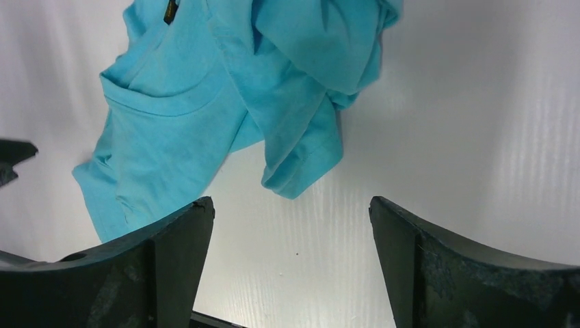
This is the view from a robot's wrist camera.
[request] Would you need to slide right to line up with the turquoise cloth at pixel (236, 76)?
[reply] No
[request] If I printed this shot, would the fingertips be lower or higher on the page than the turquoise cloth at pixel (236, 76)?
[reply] The fingertips are lower in the shot.
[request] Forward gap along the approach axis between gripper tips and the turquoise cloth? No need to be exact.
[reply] The gripper's remaining advance to be level with the turquoise cloth is 9 cm.
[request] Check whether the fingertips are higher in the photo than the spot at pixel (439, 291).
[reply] Yes.
